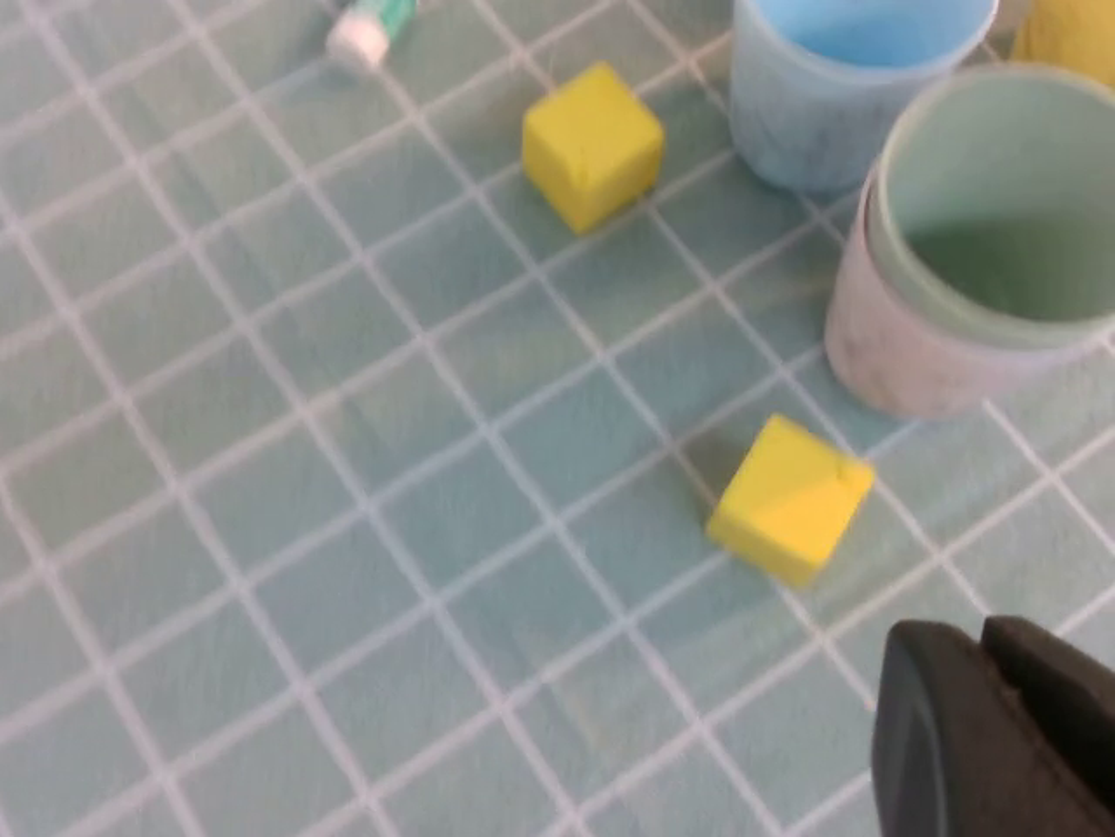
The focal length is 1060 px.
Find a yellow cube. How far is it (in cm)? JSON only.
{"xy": [594, 140], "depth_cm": 35.7}
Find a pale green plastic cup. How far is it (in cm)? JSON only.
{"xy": [993, 183], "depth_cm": 31.5}
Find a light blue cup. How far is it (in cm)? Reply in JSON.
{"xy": [826, 70], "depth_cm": 30.6}
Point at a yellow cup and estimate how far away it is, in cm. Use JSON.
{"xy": [1067, 34], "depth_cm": 34.9}
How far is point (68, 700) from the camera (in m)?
0.33
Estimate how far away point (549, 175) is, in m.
0.37
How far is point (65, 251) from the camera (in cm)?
38.3
